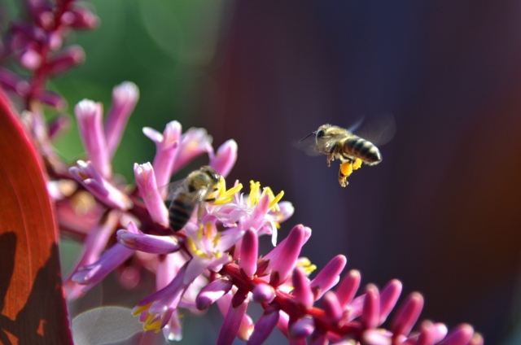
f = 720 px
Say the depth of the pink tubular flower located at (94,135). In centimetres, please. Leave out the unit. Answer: 12.5
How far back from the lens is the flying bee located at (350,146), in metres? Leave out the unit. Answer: 0.133
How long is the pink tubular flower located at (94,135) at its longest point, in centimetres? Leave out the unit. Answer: 1.4
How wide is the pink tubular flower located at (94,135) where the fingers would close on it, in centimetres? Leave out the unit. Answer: 0.4
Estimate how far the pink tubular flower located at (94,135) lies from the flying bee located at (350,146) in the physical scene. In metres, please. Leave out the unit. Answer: 0.046
